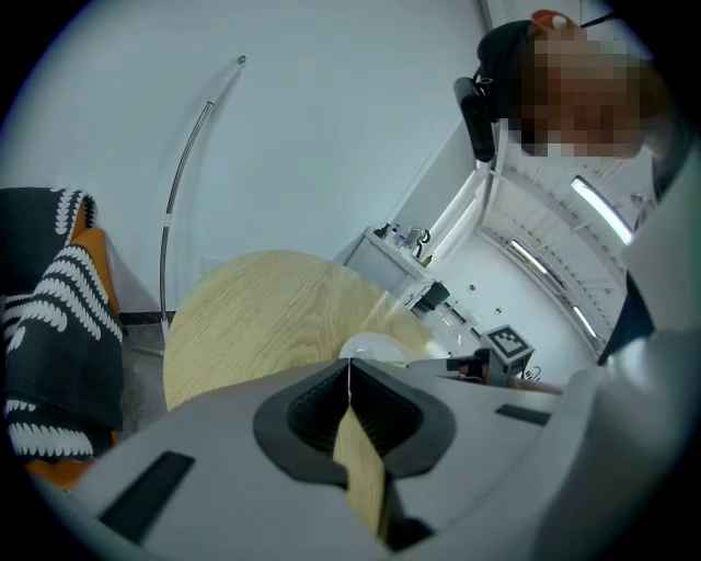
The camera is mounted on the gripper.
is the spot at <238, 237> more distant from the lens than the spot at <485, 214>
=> No.
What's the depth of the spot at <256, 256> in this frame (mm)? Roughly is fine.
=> 322 mm.
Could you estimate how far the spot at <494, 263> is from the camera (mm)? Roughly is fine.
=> 3969 mm.
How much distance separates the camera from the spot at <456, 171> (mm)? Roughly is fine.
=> 1624 mm.
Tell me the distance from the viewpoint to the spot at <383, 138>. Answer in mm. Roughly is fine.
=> 682 mm.
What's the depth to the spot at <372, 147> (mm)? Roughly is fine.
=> 689 mm.
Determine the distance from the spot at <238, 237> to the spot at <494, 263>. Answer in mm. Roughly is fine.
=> 5824 mm.
